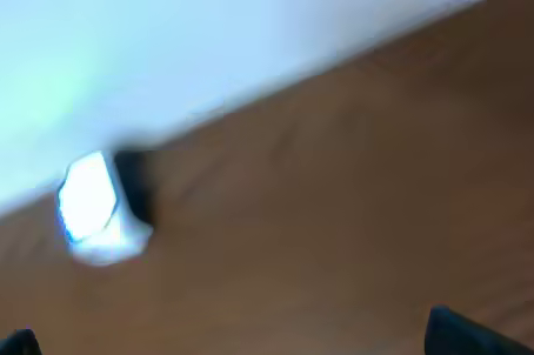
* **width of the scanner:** 12.5 centimetres
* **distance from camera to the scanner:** 48.3 centimetres
